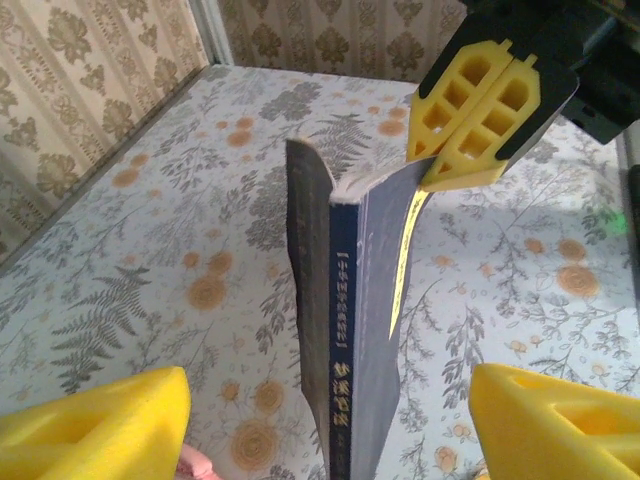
the point at x=251, y=25 camera depth	76.6 cm
true distance the point at x=510, y=51 to the point at x=63, y=148	62.2 cm
lens-to-point at x=63, y=148 distance	56.9 cm
